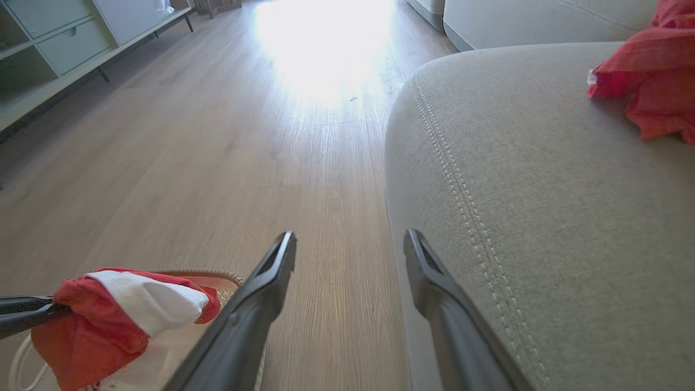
Depth reading at the light cabinet near (65, 37), in cm? No need to be exact. Answer: Its depth is about 104 cm.
Find the distance between the spot at pixel (216, 81) and the camera. I need it in cm. No need to be exact. Answer: Maybe 127 cm.
Please identify which of the spot at pixel (289, 126) and the spot at pixel (80, 26) is nearest the camera. Answer: Looks like the spot at pixel (289, 126).
Tell me whether the spot at pixel (365, 71) is closer to the camera than the spot at pixel (474, 132). Write 1 for yes and 0 for no. Answer: 0
Guess how far the spot at pixel (348, 76) is from the lens. I need it in cm. No need to be exact. Answer: Estimated at 115 cm.
How far does the spot at pixel (115, 214) lie from the point of view of this shot, in cm? No need to be exact. Answer: About 71 cm from the camera.
The light cabinet near (65, 37) and the spot at pixel (348, 76): distance, in cm? No need to be exact. Answer: Somewhere around 119 cm.
